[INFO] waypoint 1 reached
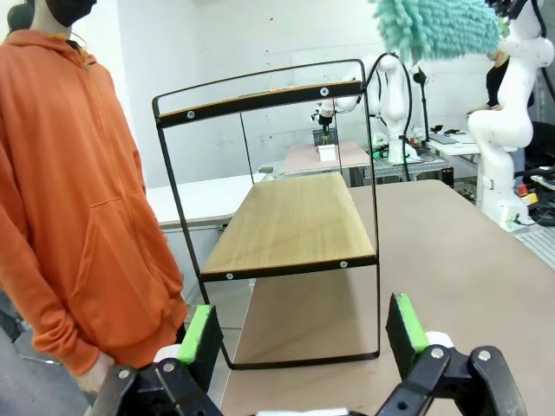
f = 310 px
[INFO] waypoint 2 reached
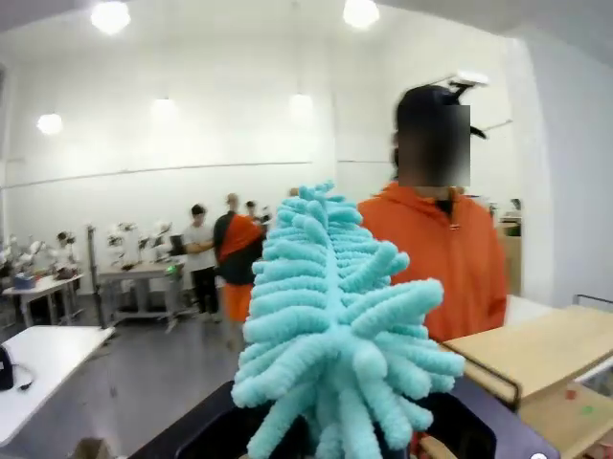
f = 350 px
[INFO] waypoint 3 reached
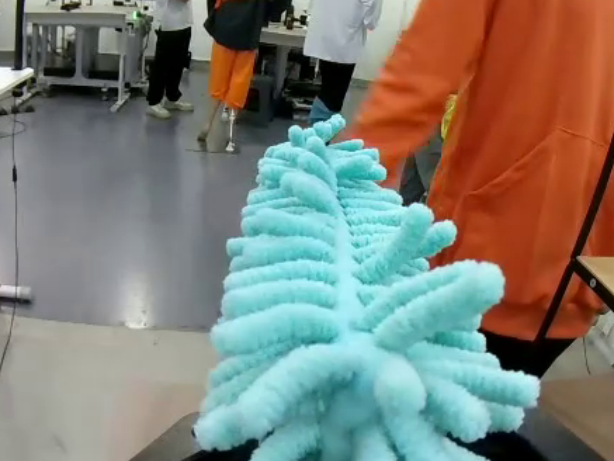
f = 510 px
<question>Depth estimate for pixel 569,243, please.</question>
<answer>roughly 0.65 m</answer>
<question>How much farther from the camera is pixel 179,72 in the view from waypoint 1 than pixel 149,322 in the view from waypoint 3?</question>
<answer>0.75 m</answer>
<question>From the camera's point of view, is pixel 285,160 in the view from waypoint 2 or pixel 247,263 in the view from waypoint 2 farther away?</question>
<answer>pixel 285,160 in the view from waypoint 2</answer>
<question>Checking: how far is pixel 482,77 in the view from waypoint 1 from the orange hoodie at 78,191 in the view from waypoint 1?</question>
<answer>roughly 4.15 m</answer>
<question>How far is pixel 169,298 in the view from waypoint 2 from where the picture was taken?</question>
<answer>roughly 4.14 m</answer>
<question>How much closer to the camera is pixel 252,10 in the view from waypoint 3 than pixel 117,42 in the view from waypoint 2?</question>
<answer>1.92 m</answer>
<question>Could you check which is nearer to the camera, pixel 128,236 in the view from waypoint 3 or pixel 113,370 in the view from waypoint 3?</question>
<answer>pixel 113,370 in the view from waypoint 3</answer>
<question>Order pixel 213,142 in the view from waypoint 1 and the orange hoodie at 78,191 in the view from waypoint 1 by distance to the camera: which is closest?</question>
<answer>the orange hoodie at 78,191 in the view from waypoint 1</answer>
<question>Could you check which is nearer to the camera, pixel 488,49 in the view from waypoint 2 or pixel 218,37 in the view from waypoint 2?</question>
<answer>pixel 488,49 in the view from waypoint 2</answer>
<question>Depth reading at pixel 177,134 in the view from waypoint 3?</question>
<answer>roughly 3.55 m</answer>
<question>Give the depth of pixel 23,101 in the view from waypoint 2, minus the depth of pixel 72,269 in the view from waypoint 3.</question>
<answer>2.58 m</answer>
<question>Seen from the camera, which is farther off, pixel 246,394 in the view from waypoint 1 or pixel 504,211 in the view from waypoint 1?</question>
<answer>pixel 504,211 in the view from waypoint 1</answer>
